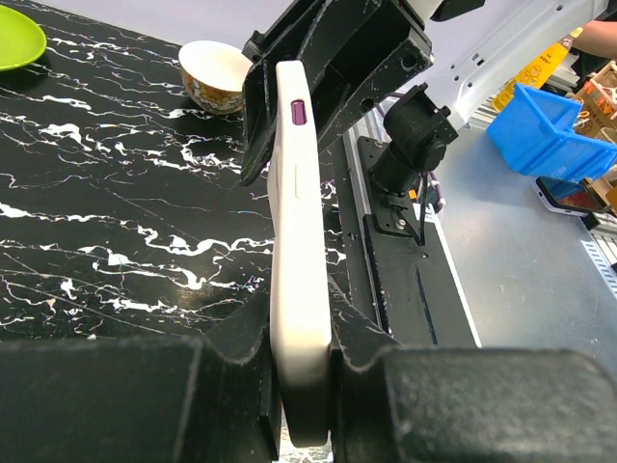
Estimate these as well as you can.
Looking at this photo, what's the depth of pixel (192, 87), in inches? A rough figure will do.
20 inches

Is the camera more than 20 inches away from pixel (142, 281)?
no

Tell me: pixel (334, 17) or pixel (333, 116), which is nearer the camera?
pixel (334, 17)

Which of these is closer to the viewer: pixel (312, 260) or pixel (70, 321)?
pixel (312, 260)

Compute the depth of pixel (577, 286) in camera coordinates. [inches] A rough figure will do.
24 inches

Pixel (333, 116) from pixel (142, 281), distance, in inches? A rough figure will do.
10 inches

What is the direct line distance between pixel (192, 87) and pixel (334, 17), in inches? A rough figure will do.
14 inches

How far apart, point to point, are pixel (70, 321) and pixel (577, 286), in inches? A rough figure will do.
28 inches

